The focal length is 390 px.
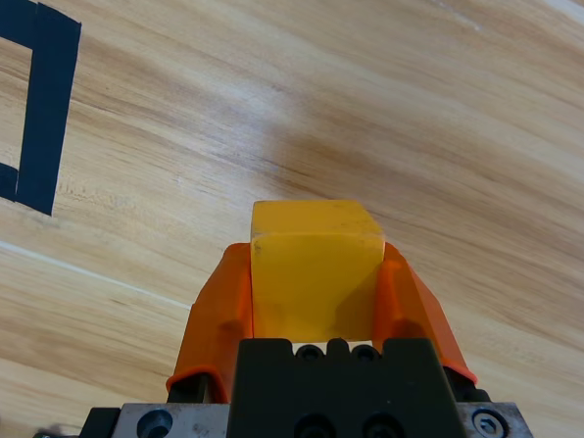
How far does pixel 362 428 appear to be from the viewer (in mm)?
63

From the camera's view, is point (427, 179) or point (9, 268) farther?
point (9, 268)

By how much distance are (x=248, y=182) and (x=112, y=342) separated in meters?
0.143

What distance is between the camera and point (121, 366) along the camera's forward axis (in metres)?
0.254

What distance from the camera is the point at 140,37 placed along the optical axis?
0.586ft

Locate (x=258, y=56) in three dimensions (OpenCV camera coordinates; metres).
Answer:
(-0.016, -0.075, 0.180)

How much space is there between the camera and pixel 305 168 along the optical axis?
19.9 centimetres

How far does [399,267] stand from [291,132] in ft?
0.323

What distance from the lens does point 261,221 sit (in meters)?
0.128

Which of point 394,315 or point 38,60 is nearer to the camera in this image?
point 394,315

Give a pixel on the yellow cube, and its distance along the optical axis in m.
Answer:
(315, 280), 0.124 m

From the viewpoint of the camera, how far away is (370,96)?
18.5cm

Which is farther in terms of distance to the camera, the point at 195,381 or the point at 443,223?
the point at 443,223

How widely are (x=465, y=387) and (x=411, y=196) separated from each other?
0.423 ft

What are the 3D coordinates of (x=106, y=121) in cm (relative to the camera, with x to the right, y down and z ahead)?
(-9.3, -4.8, 19.3)

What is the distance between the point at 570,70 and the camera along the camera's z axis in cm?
17.7

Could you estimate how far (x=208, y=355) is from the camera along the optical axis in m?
0.091

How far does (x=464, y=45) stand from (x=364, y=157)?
6.7 cm
